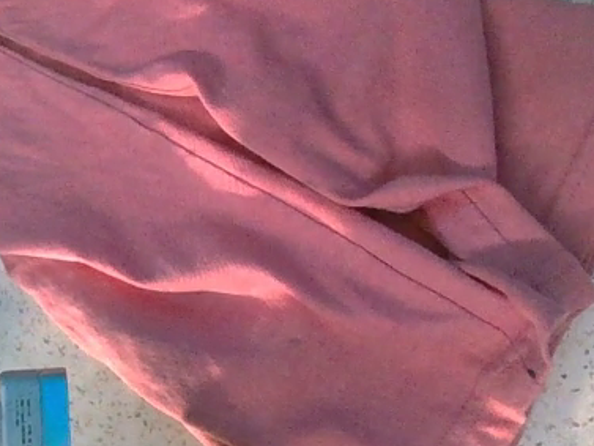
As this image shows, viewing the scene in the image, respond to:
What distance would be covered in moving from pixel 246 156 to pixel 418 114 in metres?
0.072

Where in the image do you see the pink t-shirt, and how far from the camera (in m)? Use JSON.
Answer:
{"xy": [235, 189], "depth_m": 0.265}

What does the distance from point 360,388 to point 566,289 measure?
0.081 meters

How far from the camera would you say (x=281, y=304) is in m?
0.246

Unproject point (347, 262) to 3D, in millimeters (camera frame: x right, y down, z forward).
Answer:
(19, 15, 236)

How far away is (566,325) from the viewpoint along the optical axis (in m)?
0.218

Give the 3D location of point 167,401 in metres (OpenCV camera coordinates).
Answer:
(-0.056, 0.077, 0.258)

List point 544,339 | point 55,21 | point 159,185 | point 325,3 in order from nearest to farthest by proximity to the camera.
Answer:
point 544,339 < point 325,3 < point 159,185 < point 55,21

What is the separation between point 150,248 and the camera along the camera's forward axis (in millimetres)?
277

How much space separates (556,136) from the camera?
9.20 inches

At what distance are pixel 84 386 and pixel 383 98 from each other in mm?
198

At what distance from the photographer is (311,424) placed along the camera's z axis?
9.17 inches

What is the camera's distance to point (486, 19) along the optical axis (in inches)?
9.73

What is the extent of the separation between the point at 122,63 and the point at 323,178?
0.130 m

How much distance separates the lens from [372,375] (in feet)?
0.760

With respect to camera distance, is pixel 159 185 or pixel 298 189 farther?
pixel 159 185

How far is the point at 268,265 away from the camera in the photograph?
251 mm

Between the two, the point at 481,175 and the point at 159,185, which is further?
the point at 159,185
